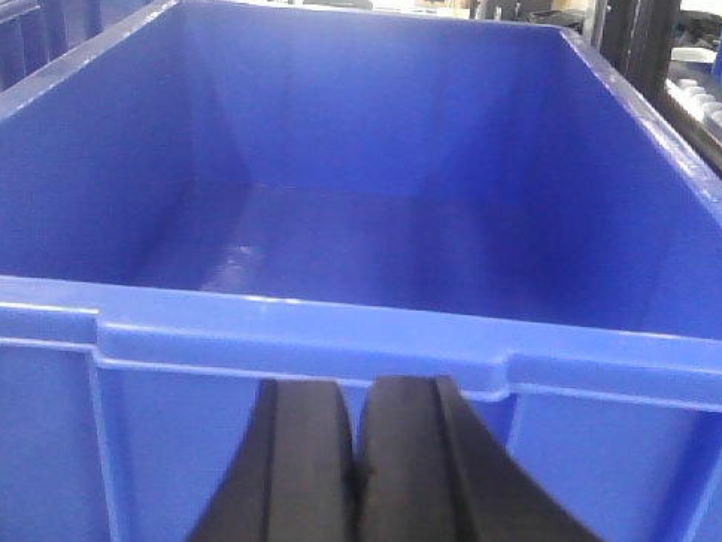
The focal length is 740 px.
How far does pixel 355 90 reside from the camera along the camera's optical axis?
0.655 m

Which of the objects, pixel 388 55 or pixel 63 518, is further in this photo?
pixel 388 55

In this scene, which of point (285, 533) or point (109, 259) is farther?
point (109, 259)

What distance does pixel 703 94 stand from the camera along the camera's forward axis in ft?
3.434

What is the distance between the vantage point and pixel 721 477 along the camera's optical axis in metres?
0.257

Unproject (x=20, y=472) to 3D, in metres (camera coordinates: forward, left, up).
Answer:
(0.278, 0.125, -0.074)

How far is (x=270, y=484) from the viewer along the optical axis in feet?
0.280

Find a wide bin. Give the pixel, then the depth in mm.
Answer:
(325, 327), 233 mm

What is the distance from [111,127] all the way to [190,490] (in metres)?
0.288

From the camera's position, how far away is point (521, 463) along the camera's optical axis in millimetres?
255

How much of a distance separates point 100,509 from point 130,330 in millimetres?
97

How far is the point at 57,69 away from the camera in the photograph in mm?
422

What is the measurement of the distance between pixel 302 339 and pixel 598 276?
28.5 centimetres

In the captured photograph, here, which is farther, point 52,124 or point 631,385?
point 52,124

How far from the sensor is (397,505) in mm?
83

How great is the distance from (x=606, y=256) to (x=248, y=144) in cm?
35.7

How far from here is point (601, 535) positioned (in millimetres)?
281

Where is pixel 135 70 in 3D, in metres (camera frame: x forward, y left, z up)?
(0.524, 0.162, 0.144)
